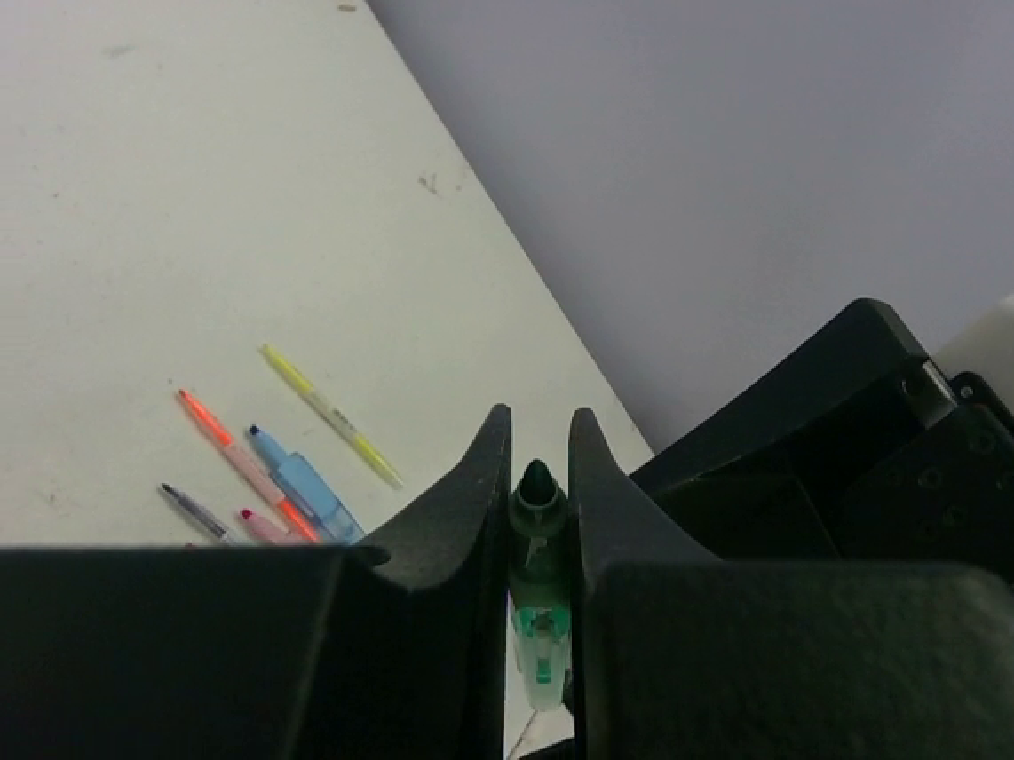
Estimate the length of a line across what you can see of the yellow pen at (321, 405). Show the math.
Physical span ≈ 14.4 cm
Edge pixels: (262, 346), (402, 485)
Apparent span = √((402 − 262)² + (485 − 346)²) = 197 px
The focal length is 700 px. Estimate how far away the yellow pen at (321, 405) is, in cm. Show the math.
Depth = focal length × physical span / apparent span = 700 × 14.4 / 197 = 51.2 cm
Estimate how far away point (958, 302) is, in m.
0.70
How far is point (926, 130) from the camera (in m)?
0.67
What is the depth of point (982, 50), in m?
0.63
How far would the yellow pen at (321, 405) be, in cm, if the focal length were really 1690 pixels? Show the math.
Depth = focal length × physical span / apparent span = 1690 × 14.4 / 197 = 123.5 cm
